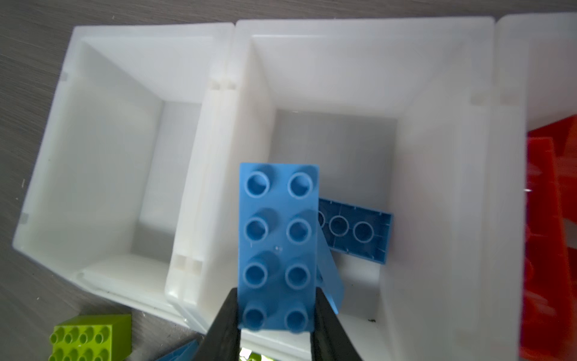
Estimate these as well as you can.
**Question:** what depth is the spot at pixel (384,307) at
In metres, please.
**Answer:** 0.134

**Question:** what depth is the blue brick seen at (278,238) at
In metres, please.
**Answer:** 0.080

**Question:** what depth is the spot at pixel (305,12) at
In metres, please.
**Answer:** 0.192

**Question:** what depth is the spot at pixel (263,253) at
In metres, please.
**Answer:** 0.080

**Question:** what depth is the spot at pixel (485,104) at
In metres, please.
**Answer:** 0.082

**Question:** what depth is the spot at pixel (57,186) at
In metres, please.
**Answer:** 0.133

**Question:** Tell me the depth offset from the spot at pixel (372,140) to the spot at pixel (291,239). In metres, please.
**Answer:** -0.077

